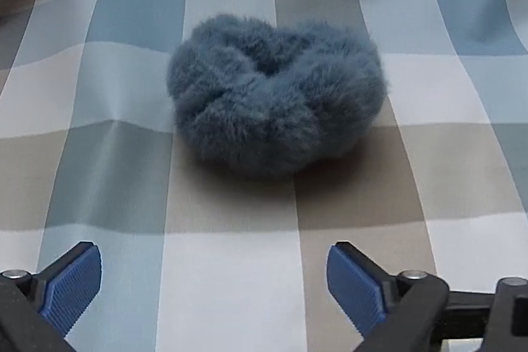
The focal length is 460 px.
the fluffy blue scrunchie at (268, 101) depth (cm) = 20.7
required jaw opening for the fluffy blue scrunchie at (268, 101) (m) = 0.103
